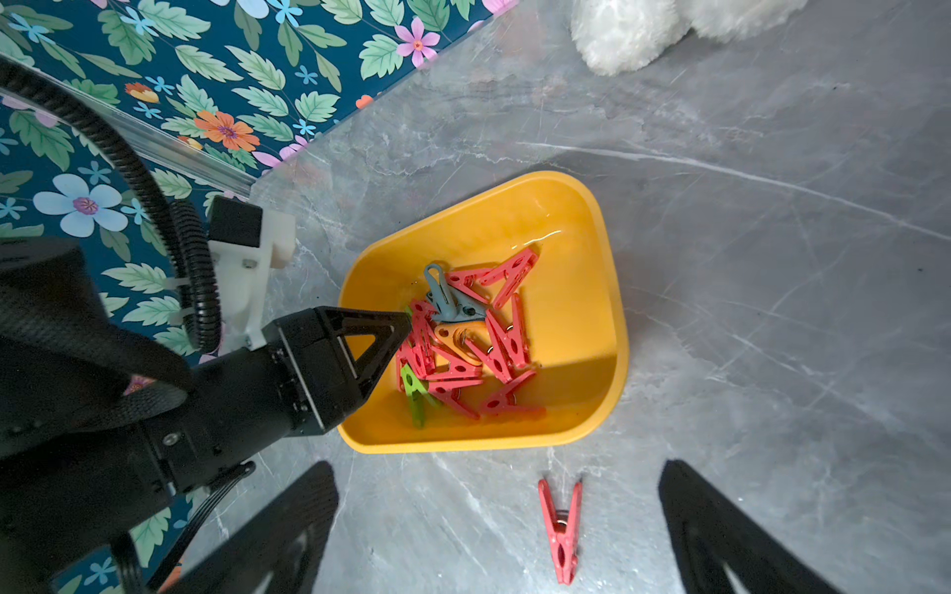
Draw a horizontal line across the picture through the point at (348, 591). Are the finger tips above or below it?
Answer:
Above
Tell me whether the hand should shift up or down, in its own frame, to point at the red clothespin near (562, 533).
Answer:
Down
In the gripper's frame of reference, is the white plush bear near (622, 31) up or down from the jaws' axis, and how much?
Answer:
13.4 centimeters up
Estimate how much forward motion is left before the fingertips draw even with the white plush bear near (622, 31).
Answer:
21.7 centimeters
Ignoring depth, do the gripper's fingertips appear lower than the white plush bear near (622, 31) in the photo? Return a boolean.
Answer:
True
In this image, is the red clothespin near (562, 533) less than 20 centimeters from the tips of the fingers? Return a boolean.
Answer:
True
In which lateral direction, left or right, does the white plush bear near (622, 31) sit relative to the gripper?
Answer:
Right
